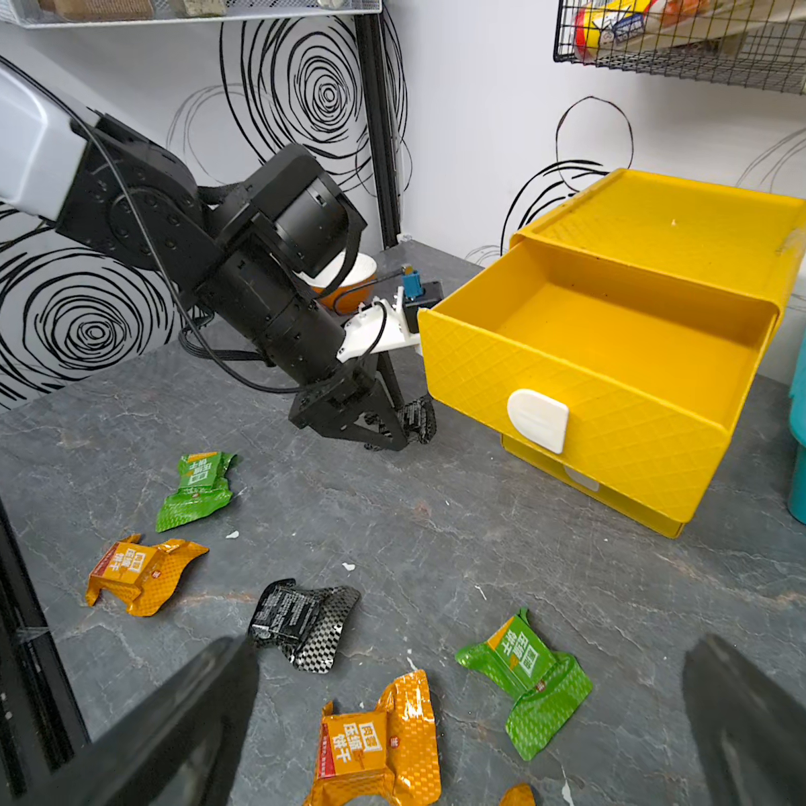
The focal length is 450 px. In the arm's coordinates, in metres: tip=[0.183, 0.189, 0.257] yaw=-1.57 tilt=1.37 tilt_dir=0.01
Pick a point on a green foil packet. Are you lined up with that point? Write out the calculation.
Green foil packet: at (542, 676)
Going straight down, the gripper lands: below the image
Gap right in the image ≈ 0.040 m
Gap up in the image ≈ 0.091 m
Image right, in the arm's axes = (cos(yaw), sin(yaw)) = (cos(-1.57), sin(-1.57)) = (0.001, -1.000)
Image up, in the arm's axes = (-sin(yaw), cos(yaw)) = (1.000, 0.001)
Move = gap right × image right + gap up × image up = 0.040 × (0.001, -1.000) + 0.091 × (1.000, 0.001) = (0.091, -0.040) m
New position = tip + move = (0.183, 0.189) + (0.091, -0.040) = (0.274, 0.149) m
Distance to move = √(0.091² + (-0.040)²) = 0.099 m
Lined up (within 0.02 m)? 0.099 ≥ 0.02, so no
